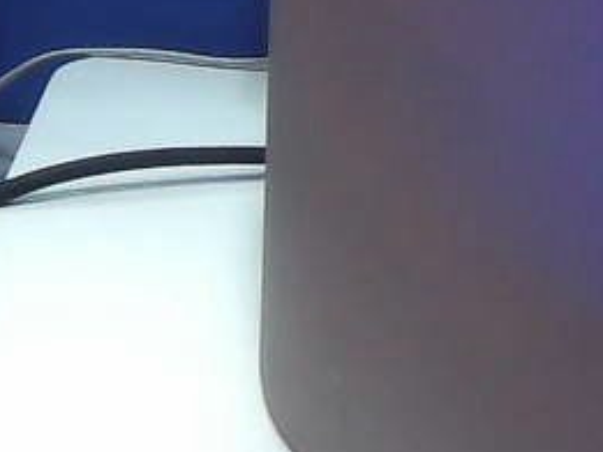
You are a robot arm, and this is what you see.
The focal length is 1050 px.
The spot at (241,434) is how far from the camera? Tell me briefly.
Around 289 mm.

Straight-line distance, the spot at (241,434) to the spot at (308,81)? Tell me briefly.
109 mm or so.

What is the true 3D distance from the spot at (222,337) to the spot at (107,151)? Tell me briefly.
Estimated: 161 mm.

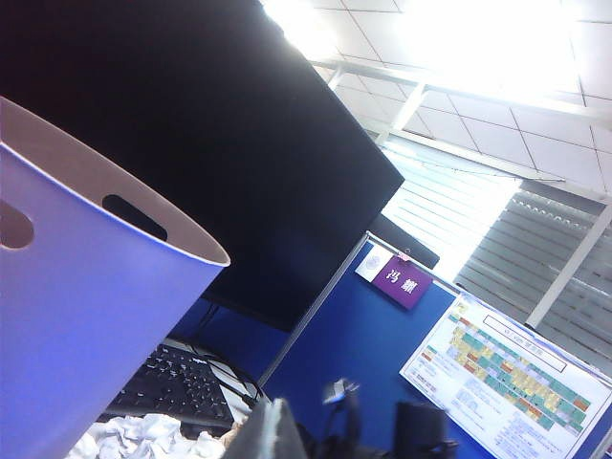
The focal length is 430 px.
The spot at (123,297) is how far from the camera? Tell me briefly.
Around 226 mm.

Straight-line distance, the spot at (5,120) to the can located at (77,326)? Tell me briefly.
199 mm or so.

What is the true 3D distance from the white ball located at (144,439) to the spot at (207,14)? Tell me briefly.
Estimated: 476 mm.

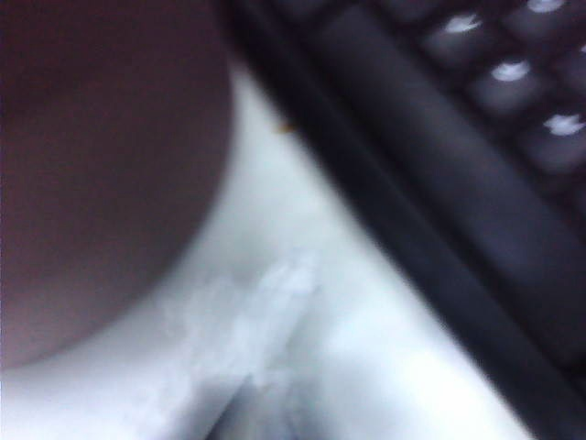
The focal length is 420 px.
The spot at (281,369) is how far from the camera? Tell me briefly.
Around 122 mm.

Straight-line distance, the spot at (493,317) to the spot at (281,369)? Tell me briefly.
59 mm or so.

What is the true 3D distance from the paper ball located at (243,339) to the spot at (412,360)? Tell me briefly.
Estimated: 49 mm.

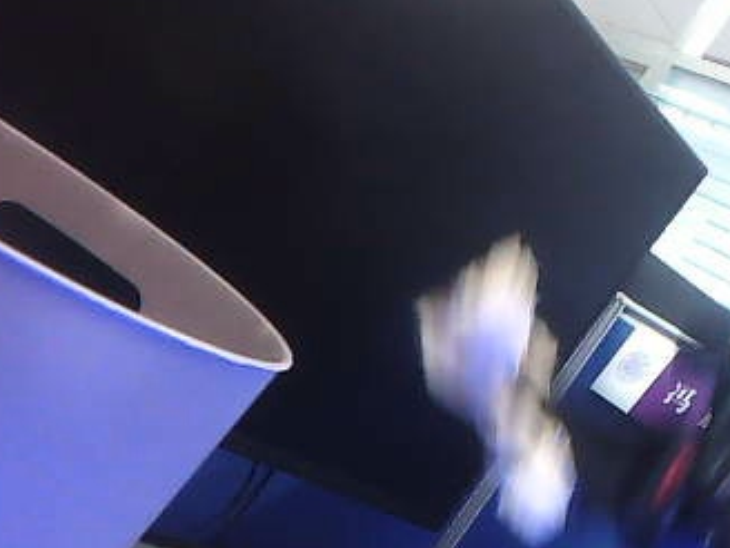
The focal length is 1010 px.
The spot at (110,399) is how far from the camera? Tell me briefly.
Around 233 mm.

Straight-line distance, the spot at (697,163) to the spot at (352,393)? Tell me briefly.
310 mm or so.

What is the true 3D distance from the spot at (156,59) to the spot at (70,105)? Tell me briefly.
Estimated: 46 mm.

